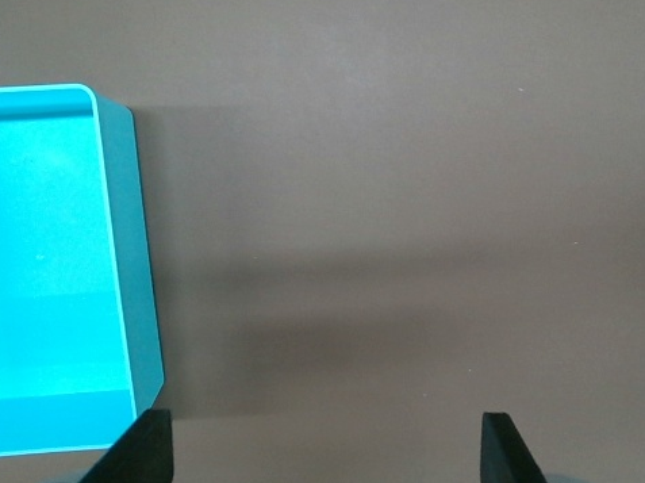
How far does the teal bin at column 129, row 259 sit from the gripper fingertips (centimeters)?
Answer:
36.9
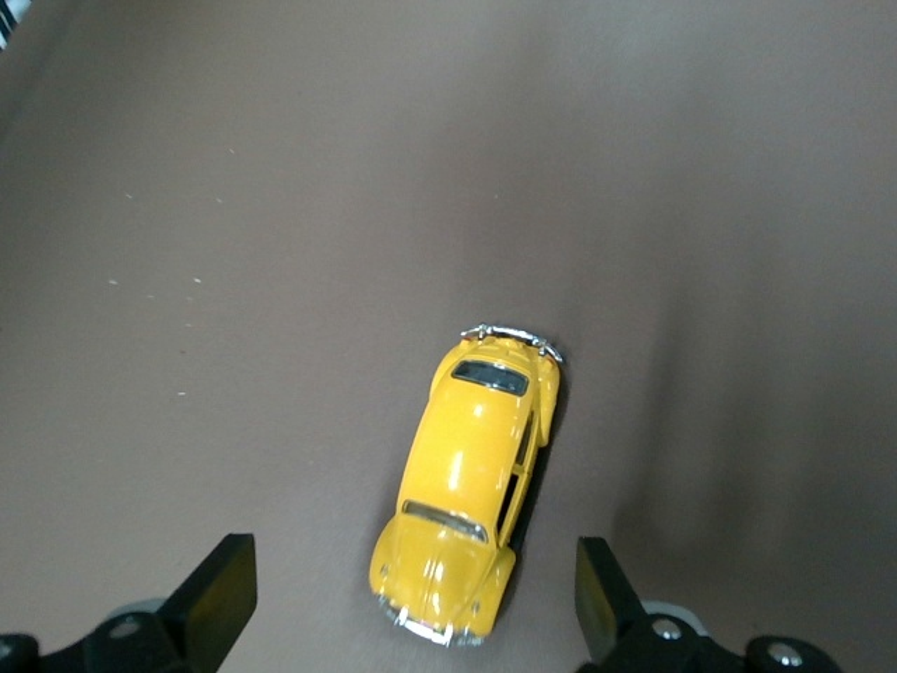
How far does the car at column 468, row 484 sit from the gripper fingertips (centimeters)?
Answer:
2.4
